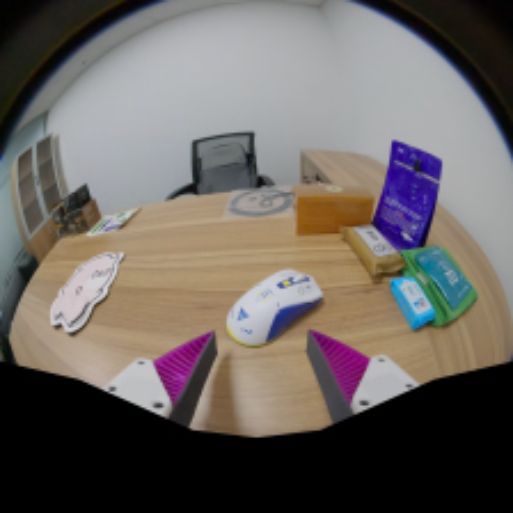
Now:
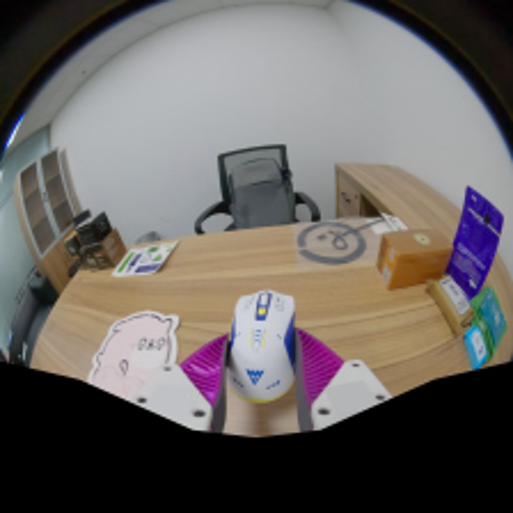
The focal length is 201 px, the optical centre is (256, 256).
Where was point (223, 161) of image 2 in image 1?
[196, 146]
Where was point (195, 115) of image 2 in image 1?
[177, 105]
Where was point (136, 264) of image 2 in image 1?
[106, 225]
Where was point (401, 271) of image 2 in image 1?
[306, 214]
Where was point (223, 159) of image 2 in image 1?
[196, 144]
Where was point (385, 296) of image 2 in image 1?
[292, 239]
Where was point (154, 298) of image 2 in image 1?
[112, 245]
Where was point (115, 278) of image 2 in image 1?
[88, 237]
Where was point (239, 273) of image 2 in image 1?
[176, 224]
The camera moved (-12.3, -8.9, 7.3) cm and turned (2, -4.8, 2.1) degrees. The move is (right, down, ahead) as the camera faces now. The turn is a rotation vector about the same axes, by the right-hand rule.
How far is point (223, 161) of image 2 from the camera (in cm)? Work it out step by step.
Match in image 1: (196, 146)
Lens distortion: too large to triangulate
Estimated depth ≈ 111.9 cm
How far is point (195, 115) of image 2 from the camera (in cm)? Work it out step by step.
Match in image 1: (177, 105)
Lens distortion: too large to triangulate
Estimated depth ≈ 120.8 cm
